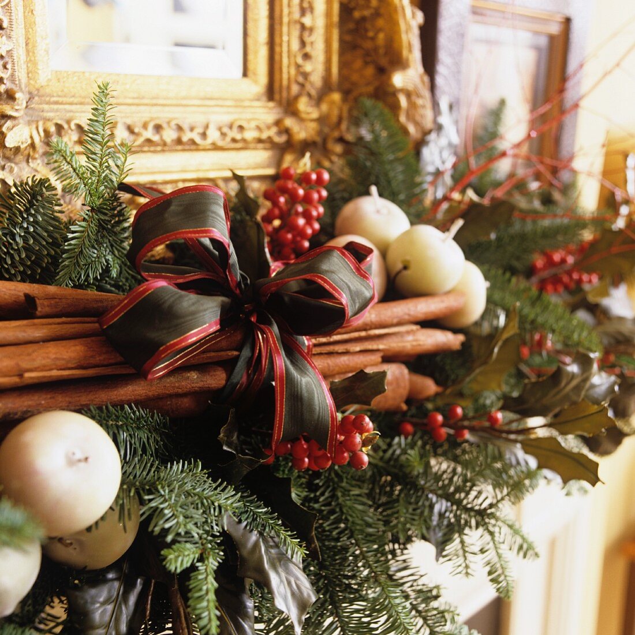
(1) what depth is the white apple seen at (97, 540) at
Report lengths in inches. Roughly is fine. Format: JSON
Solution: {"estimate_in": 20}
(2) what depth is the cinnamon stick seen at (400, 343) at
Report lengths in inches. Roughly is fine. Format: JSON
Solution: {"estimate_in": 27}
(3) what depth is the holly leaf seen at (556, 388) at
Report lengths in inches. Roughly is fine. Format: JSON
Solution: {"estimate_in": 27}
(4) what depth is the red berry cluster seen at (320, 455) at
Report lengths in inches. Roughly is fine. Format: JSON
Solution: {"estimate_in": 23}
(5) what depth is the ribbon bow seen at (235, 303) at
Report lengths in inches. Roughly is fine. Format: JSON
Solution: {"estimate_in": 23}
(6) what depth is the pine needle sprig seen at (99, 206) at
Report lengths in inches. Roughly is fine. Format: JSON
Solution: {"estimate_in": 23}
